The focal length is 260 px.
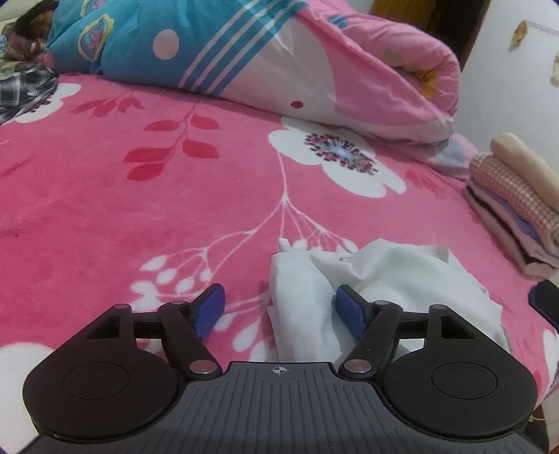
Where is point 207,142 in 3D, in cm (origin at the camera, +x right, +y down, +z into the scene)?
(-9.1, -11.0, 30.7)

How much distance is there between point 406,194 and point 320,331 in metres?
0.341

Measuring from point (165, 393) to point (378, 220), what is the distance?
0.281 meters

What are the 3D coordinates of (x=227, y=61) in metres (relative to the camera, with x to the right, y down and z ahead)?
(-0.083, -0.268, 0.349)

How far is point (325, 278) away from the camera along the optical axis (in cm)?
15.1

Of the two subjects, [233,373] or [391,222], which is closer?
[233,373]

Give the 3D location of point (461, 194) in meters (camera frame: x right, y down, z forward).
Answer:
(0.435, -0.086, 0.520)

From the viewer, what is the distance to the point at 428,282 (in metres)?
0.137

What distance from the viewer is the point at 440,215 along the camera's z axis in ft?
1.226

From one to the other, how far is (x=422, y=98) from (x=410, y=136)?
0.089 meters

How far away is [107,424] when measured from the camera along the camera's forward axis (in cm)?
3.5

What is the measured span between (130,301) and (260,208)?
140mm

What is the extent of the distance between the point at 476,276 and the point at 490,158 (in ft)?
1.147

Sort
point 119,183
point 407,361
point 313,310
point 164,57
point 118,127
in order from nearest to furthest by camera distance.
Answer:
1. point 407,361
2. point 313,310
3. point 119,183
4. point 118,127
5. point 164,57

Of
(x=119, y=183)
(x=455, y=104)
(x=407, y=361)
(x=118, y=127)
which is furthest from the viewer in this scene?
(x=455, y=104)

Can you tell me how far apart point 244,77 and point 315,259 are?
1.148ft

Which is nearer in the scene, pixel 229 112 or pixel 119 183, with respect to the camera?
pixel 119 183

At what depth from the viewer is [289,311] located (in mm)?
126

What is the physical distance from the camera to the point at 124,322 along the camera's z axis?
0.075 meters

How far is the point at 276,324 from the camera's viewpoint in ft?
0.443

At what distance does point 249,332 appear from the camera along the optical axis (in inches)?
5.64

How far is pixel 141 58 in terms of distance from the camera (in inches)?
13.71

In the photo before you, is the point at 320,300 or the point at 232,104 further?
the point at 232,104
